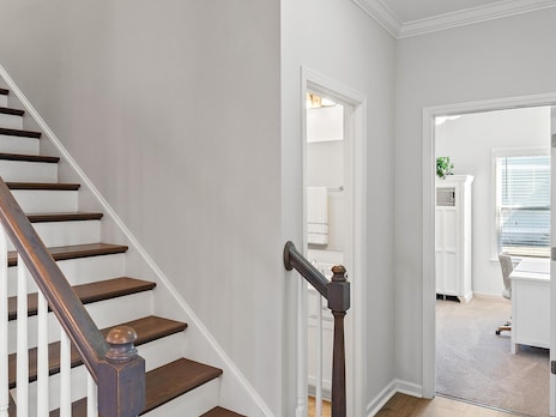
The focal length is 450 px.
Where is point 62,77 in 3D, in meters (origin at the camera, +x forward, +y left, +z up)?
(3.14, 1.53, 0.93)

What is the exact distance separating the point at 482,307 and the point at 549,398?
119 inches

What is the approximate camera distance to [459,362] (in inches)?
165

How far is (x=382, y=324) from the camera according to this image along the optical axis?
334 centimetres

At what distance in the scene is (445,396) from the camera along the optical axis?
3.47 m

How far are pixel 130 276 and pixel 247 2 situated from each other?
1.69 meters

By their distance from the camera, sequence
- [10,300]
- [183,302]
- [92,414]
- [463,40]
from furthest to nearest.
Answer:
[463,40]
[183,302]
[10,300]
[92,414]

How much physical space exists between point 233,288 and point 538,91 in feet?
7.81

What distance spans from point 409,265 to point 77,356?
243cm

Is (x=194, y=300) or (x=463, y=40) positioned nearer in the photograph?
(x=194, y=300)

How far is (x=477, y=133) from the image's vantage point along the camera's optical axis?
6.80m

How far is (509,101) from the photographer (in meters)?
3.13

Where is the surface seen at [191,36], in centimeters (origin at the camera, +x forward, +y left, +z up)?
(247, 48, 95)

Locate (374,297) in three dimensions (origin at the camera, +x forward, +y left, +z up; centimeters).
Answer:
(321, -68, -63)

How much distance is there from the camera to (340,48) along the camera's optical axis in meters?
2.75

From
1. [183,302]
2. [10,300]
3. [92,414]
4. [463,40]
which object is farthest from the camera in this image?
[463,40]

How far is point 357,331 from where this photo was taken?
301 cm

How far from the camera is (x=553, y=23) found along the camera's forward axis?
2.99m

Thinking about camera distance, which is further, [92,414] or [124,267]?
[124,267]

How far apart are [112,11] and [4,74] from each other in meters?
1.32

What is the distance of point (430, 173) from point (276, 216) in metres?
1.72

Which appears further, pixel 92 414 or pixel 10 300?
pixel 10 300

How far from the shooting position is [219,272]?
7.91 ft
